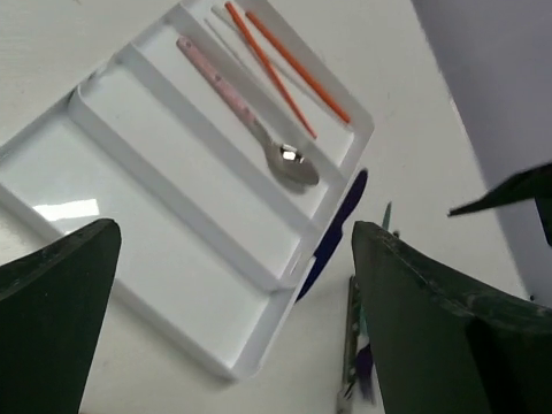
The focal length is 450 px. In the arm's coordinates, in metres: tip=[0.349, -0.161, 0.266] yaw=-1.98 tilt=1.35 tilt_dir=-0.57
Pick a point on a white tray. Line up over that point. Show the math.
White tray: at (142, 147)
Spot straight below the gripper: (60, 312)
Gap right in the picture ≈ 0.046 m
Gap up in the picture ≈ 0.150 m
Picture right, in the arm's axes = (cos(yaw), sin(yaw)) = (cos(-1.98), sin(-1.98)) = (-0.398, -0.917)
Picture up, in the arm's axes = (-sin(yaw), cos(yaw)) = (0.917, -0.398)
Move = gap right × picture right + gap up × picture up = 0.046 × (-0.398, -0.917) + 0.150 × (0.917, -0.398) = (0.119, -0.102) m
New position = tip + move = (0.349, -0.161) + (0.119, -0.102) = (0.468, -0.263) m
Length of the move = √(0.119² + (-0.102)²) = 0.157 m
Already lined up (within 0.02 m)? 0.157 ≥ 0.02, so no
